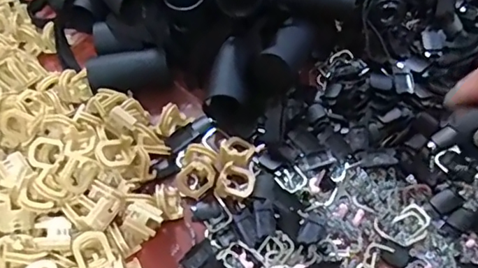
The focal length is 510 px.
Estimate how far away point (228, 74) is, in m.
0.358
